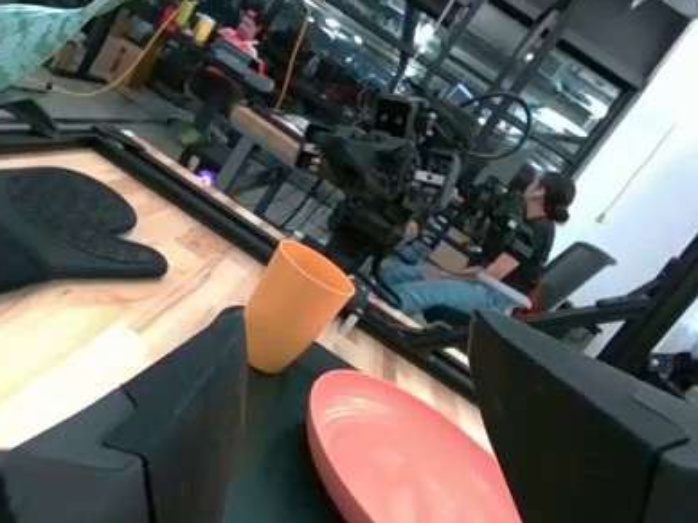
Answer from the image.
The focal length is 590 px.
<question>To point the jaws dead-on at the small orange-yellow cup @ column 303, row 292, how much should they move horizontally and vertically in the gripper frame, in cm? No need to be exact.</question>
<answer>1 left, 16 down</answer>
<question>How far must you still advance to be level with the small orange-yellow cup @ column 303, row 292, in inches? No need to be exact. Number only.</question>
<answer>14</answer>
